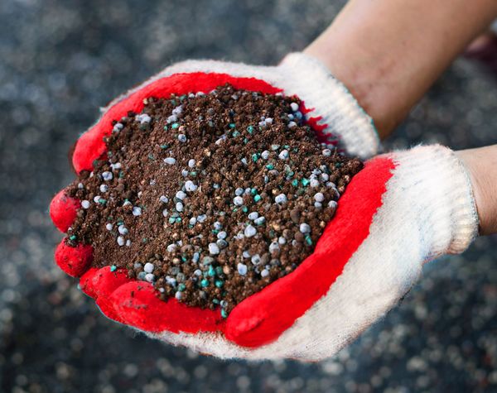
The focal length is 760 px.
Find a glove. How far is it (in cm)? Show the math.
Location: (342, 256)
Endpoints: (60, 265), (471, 203)
Size in pixels = √((471 − 60)² + (265 − 203)²) = 416 px
Physical size ≈ 21.7 cm
Distance = focal length × physical size / size in pixels = 760 × 21.7 / 416 = 39.6 cm
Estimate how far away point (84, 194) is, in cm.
43.0
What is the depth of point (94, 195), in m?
0.427
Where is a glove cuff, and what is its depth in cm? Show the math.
Location: (439, 198)
Endpoints: (419, 146), (460, 252)
Size in pixels = √((460 − 419)² + (252 − 146)²) = 114 px
Physical size ≈ 6.1 cm
Distance = focal length × physical size / size in pixels = 760 × 6.1 / 114 = 40.7 cm
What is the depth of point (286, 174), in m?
0.407
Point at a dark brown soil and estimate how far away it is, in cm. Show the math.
Location: (209, 194)
Endpoints: (70, 229), (361, 165)
Size in pixels = √((361 − 70)² + (229 − 165)²) = 298 px
Physical size ≈ 16.2 cm
Distance = focal length × physical size / size in pixels = 760 × 16.2 / 298 = 41.3 cm
